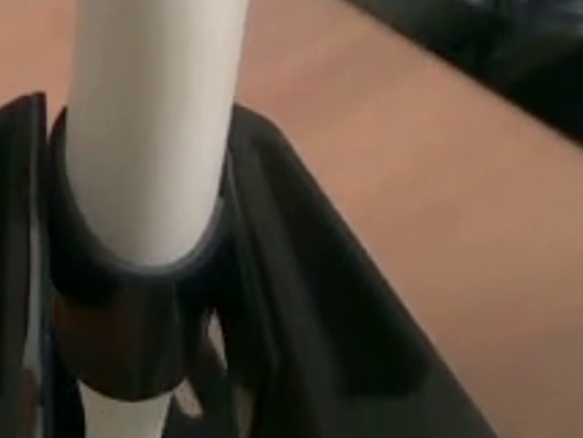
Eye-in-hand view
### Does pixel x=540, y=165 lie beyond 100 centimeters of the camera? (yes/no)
no

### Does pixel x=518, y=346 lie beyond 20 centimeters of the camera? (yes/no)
yes

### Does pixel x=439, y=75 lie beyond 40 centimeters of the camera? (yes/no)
yes

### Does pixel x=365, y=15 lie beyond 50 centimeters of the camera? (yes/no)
yes

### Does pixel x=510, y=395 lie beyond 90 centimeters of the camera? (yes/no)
no

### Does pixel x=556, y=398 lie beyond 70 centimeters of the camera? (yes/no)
no

